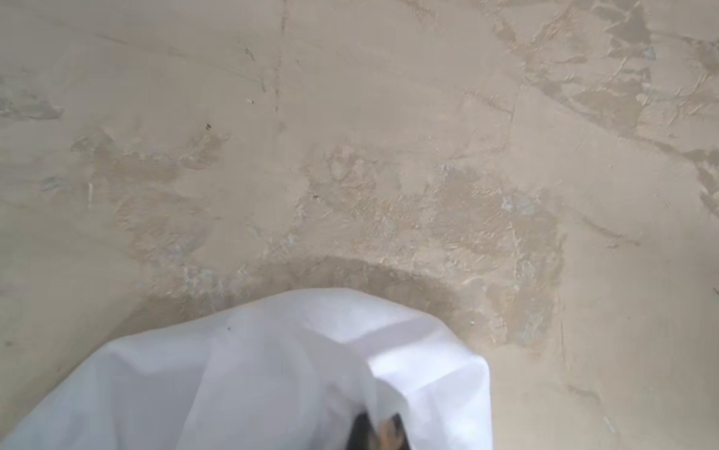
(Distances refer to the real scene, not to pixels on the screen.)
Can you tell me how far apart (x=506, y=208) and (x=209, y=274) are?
156 millimetres

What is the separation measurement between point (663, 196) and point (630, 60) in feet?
0.27

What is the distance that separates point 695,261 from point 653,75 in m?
0.11

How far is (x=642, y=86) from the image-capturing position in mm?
236

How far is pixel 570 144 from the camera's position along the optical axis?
227 mm

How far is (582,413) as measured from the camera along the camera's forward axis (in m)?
0.20

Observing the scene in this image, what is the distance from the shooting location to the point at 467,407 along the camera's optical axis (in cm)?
17.5

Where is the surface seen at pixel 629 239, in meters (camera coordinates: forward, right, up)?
(0.219, 0.150, -0.007)

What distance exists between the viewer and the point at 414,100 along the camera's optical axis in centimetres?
22.6

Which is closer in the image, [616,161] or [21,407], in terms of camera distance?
[21,407]

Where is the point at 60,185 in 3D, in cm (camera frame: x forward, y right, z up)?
(20.8, -14.6, 1.9)

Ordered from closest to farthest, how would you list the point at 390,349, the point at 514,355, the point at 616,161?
the point at 390,349 → the point at 514,355 → the point at 616,161

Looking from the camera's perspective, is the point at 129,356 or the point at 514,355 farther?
the point at 514,355

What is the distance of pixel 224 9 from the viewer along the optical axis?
229 mm

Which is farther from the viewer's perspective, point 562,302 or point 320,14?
point 320,14

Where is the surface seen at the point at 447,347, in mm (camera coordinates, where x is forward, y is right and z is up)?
(178, 39, -49)

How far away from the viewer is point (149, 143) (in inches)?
8.41

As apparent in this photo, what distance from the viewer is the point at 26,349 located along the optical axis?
0.637ft

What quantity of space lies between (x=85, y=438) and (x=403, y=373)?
127 mm

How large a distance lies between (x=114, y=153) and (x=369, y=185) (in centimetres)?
13.0

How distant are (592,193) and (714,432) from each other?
0.417 feet

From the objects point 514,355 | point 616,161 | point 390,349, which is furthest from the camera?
point 616,161

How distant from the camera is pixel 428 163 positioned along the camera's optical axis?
220 millimetres
